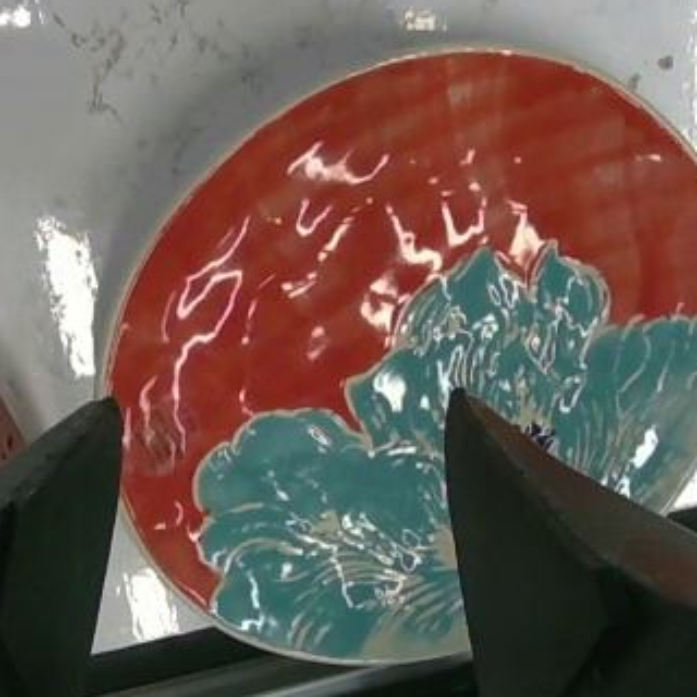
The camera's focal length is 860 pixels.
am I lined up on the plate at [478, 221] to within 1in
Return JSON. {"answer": false}
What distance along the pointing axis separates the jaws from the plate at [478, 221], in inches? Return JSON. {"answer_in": 4.5}
